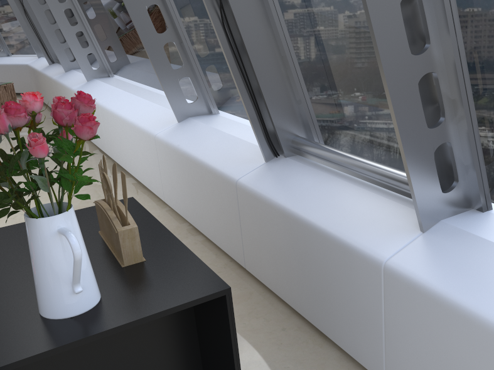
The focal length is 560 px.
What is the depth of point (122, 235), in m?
1.866
